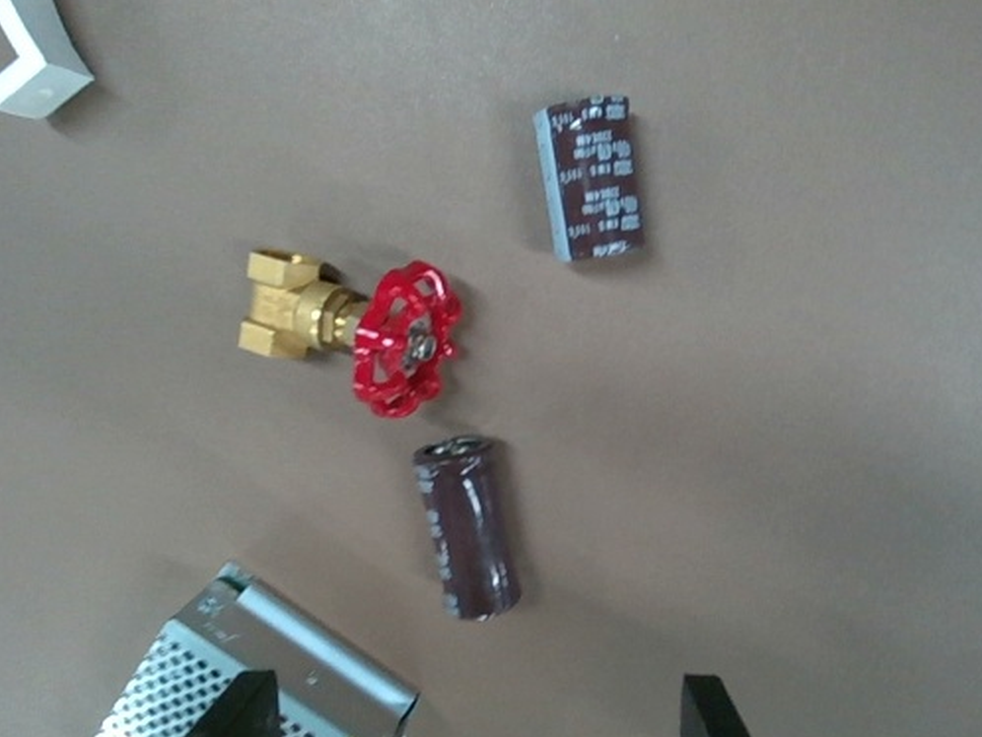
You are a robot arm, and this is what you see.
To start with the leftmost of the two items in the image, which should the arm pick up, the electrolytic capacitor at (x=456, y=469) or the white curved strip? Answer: the white curved strip
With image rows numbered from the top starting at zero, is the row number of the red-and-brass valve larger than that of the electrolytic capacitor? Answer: no
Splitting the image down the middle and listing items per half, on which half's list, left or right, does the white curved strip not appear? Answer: right
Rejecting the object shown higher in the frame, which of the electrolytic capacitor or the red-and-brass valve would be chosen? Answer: the electrolytic capacitor
